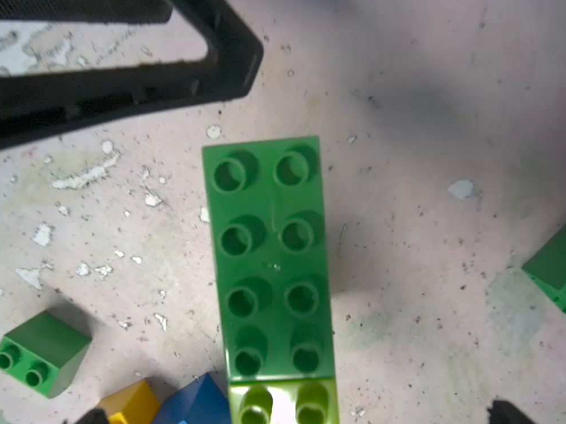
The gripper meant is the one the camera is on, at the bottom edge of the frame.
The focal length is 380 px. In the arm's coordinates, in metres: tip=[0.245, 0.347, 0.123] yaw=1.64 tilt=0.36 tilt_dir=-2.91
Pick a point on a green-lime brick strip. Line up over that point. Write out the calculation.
Green-lime brick strip: at (270, 258)
Where the gripper would land: (295, 389)
Gap right in the image ≈ -0.007 m
Gap up in the image ≈ 0.036 m
Image right, in the arm's axes = (cos(yaw), sin(yaw)) = (cos(1.64), sin(1.64)) = (-0.069, 0.998)
Image up, in the arm's axes = (-sin(yaw), cos(yaw)) = (-0.998, -0.069)
Move = gap right * image right + gap up * image up = -0.007 * (-0.069, 0.998) + 0.036 * (-0.998, -0.069) = (-0.035, -0.009) m
New position = tip + move = (0.245, 0.347) + (-0.035, -0.009) = (0.210, 0.338) m
Length of the move = sqrt((-0.035)^2 + (-0.009)^2) = 0.036 m
Lined up already (within 0.02 m)? 0.036 >= 0.02, so no
